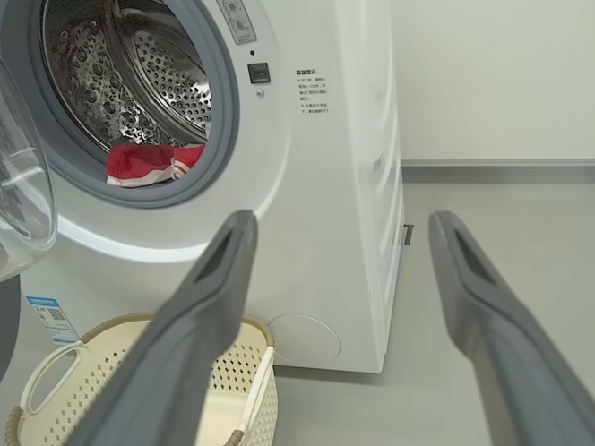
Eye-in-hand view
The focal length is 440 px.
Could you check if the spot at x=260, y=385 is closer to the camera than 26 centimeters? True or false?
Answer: false
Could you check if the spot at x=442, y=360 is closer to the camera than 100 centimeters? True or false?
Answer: true
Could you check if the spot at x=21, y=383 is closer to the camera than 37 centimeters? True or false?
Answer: false
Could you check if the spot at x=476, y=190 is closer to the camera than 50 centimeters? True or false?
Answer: false
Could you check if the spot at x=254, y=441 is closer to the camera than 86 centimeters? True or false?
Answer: true
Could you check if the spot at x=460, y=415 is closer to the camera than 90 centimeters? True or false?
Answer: true
